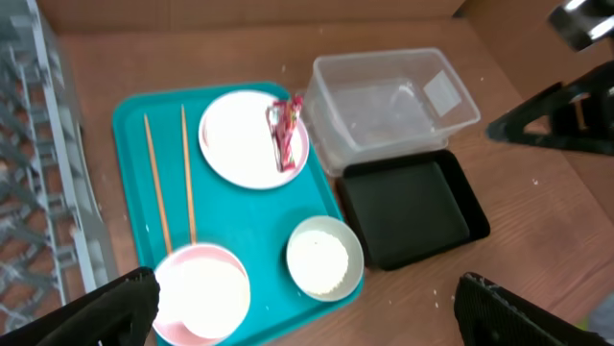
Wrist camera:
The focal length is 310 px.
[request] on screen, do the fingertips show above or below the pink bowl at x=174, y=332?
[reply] In the image, the fingertips are above the pink bowl at x=174, y=332.
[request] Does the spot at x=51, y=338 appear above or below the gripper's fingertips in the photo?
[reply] The spot at x=51, y=338 appears below the gripper's fingertips in the photo.
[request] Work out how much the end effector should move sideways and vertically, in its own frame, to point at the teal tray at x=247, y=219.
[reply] Shift 93 mm left and 204 mm down.
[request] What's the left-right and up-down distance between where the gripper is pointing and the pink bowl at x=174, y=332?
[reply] It needs 154 mm left and 249 mm down.
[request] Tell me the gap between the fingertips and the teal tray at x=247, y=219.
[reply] approx 401 mm
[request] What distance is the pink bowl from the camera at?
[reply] It's roughly 357 mm from the lens.
